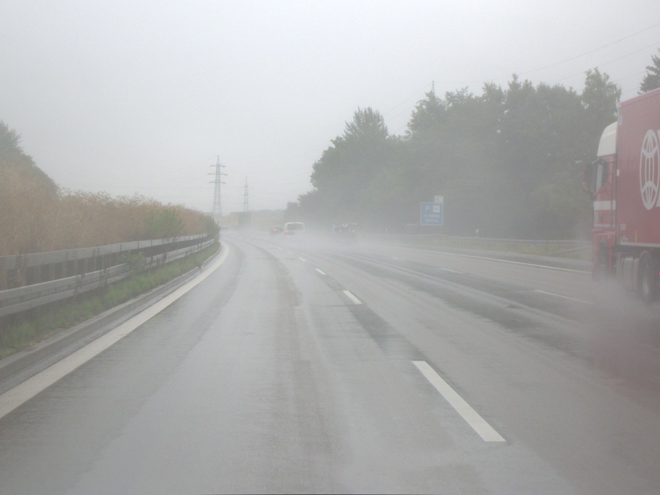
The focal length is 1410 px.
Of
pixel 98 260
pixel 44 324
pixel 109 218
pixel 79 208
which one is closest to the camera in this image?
pixel 44 324

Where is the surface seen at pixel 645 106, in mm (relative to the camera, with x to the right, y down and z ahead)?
(6162, -2741, 27712)

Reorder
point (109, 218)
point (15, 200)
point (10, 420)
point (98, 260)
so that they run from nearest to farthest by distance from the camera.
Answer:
point (10, 420), point (15, 200), point (98, 260), point (109, 218)

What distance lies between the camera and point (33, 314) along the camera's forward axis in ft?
60.9

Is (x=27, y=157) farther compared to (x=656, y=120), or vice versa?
(x=656, y=120)

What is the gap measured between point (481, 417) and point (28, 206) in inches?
569

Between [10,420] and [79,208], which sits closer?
[10,420]

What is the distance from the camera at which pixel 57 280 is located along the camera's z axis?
72.9 ft

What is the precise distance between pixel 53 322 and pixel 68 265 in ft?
19.5

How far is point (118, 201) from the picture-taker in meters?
36.6

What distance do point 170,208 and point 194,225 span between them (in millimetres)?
979

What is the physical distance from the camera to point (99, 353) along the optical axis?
1699 cm

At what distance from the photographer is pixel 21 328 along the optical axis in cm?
1777

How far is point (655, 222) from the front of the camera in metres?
27.0

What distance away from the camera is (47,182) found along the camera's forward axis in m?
24.5

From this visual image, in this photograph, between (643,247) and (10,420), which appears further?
(643,247)

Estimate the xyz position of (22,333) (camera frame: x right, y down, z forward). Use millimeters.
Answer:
(-3806, 1062, 17426)

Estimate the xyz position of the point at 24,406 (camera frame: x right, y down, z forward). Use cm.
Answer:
(-261, 135, 1207)

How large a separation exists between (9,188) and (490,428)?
1050cm

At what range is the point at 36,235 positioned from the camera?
2302 cm

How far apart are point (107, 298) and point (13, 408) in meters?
12.4

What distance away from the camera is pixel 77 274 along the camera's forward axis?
77.8 feet

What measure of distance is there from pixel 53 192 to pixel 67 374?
425 inches
